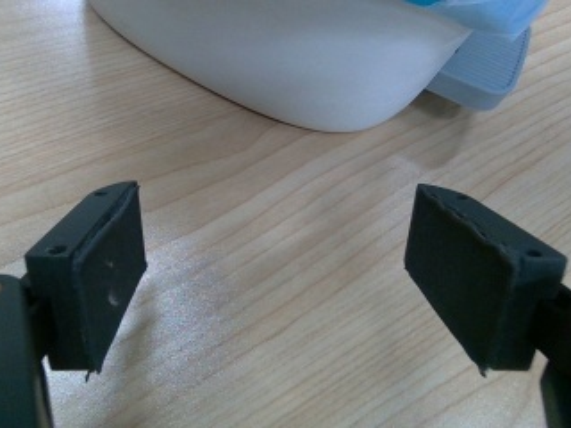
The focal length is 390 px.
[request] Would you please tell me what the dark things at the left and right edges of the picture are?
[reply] The gripper's black fingers
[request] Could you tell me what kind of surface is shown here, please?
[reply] A light wood-grain surface
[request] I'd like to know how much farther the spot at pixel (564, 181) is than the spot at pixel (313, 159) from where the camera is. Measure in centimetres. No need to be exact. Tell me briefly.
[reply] By about 3 centimetres.
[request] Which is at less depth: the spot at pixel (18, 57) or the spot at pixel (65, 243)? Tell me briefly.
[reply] The spot at pixel (65, 243), by the look of it.
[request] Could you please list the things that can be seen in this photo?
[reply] A rounded white object with a grey pedal-like tab and some blue plastic, a wood-grain surface, and two black gripper fingers.
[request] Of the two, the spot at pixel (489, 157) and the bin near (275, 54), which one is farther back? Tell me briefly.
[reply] I think the spot at pixel (489, 157).
